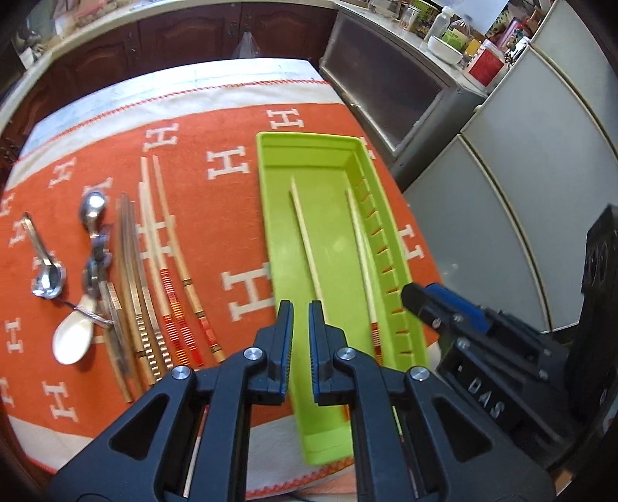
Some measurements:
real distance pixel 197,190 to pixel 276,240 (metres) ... 0.102
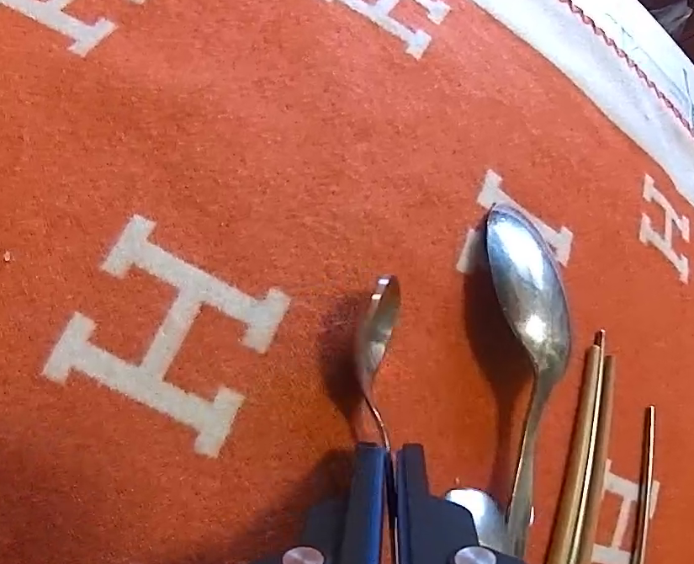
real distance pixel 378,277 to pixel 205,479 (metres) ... 0.072
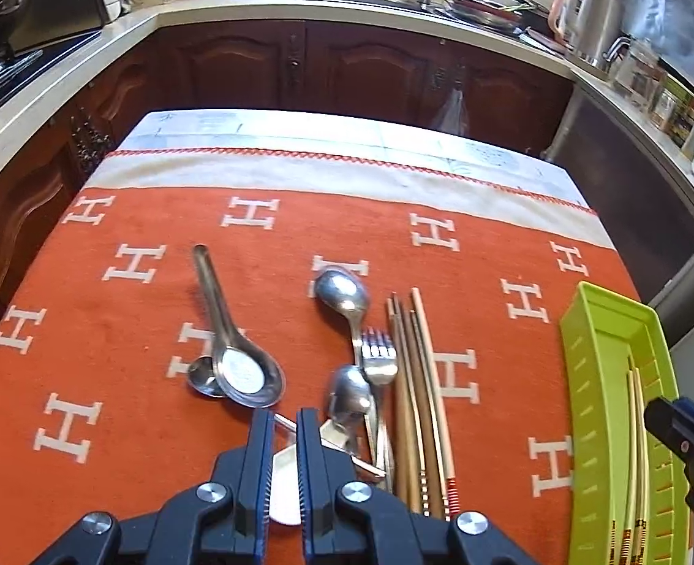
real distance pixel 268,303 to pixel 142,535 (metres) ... 0.226
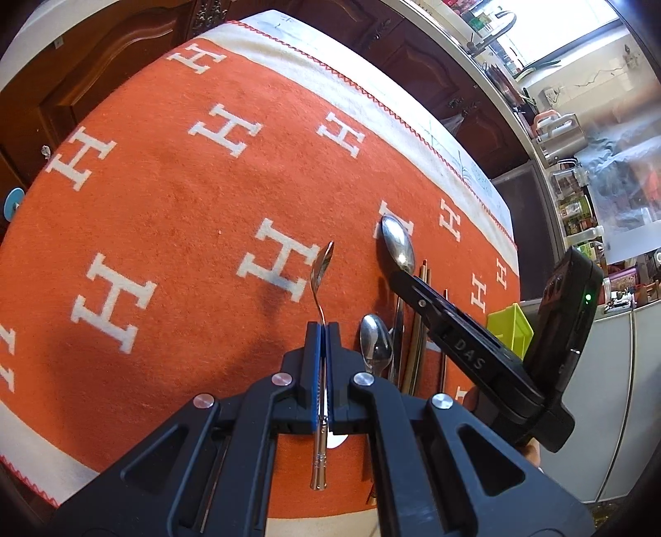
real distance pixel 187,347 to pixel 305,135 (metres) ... 0.194
